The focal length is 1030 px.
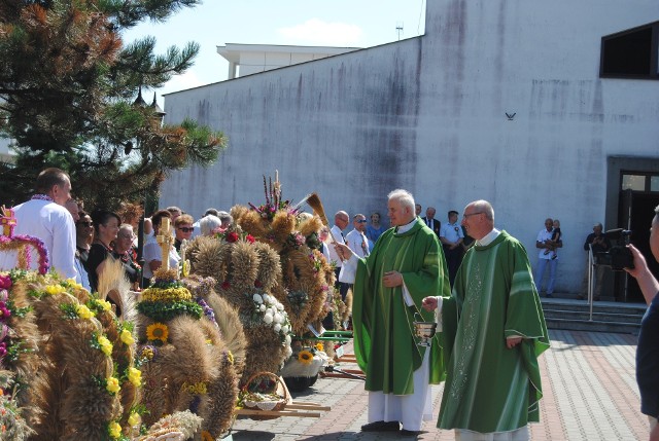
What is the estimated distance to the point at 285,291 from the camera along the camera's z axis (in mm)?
10992

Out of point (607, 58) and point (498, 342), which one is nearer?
point (498, 342)

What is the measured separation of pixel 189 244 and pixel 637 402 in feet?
18.3

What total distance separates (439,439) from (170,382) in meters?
3.16

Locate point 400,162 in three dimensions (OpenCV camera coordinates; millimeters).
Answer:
(1815, -1484, 26609)

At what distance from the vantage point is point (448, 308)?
8227mm

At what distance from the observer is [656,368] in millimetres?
4203

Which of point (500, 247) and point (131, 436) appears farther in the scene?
point (500, 247)

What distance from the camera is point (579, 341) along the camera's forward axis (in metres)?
19.4

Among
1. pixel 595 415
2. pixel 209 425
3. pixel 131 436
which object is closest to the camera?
pixel 131 436

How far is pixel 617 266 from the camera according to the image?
502 centimetres

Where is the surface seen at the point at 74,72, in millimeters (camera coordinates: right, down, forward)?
(-2684, -1562, 10891)

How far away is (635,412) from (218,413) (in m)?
5.67

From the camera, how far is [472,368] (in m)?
7.87

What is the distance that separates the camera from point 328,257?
14992mm

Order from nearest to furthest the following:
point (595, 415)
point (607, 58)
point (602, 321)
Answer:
point (595, 415) < point (602, 321) < point (607, 58)

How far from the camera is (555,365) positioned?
15.5m

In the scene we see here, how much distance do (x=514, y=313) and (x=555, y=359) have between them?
8878 mm

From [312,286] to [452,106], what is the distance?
1632 cm

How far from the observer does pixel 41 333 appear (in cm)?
564

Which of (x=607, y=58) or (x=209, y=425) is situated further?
(x=607, y=58)

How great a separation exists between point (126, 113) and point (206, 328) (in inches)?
176

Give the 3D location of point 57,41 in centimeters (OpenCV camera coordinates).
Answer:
(-275, -181, 1045)
